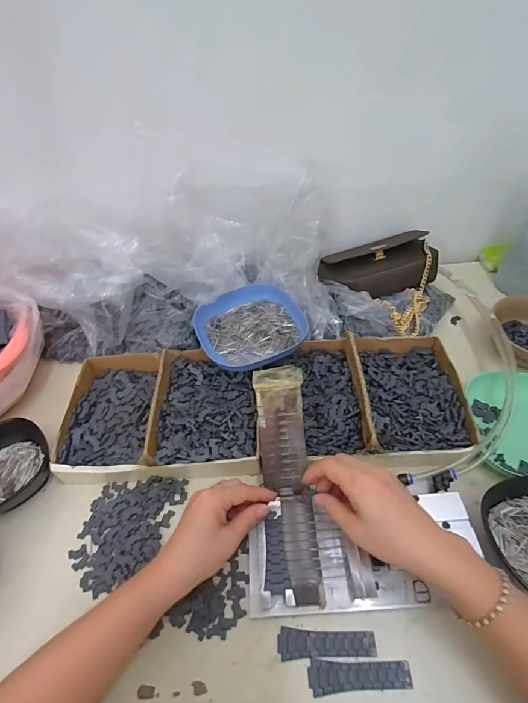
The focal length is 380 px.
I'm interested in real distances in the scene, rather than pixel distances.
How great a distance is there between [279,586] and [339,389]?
222 mm

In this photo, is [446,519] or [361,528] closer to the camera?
[361,528]

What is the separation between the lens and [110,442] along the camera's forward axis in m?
0.47

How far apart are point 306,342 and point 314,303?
6.5cm

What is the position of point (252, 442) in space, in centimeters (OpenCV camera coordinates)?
(-1.3, 10.3, 43.1)

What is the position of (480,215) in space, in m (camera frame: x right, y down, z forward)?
(0.350, -0.221, 0.612)

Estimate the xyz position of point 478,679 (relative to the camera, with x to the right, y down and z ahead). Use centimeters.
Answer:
(17.4, 26.6, 30.7)

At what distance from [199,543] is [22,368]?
1.039 feet

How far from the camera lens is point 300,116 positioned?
592 millimetres

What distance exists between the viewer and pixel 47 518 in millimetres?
431

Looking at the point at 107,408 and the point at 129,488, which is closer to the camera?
the point at 129,488

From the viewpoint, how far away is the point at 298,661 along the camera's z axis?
334mm

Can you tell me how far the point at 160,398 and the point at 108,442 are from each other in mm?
89

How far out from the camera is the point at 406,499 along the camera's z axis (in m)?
0.32

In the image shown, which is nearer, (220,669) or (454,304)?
(220,669)

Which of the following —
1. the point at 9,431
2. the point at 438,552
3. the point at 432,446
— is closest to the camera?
the point at 438,552

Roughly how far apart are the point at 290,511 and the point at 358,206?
49.1 cm

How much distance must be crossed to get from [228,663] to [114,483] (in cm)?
22.1

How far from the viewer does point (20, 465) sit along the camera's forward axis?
1.491 ft

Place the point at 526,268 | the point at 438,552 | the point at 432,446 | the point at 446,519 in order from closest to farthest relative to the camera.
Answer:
the point at 438,552 → the point at 446,519 → the point at 432,446 → the point at 526,268

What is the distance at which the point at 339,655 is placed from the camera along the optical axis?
1.090 ft

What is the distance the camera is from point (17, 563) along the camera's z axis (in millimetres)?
402

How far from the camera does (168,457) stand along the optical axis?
1.389ft
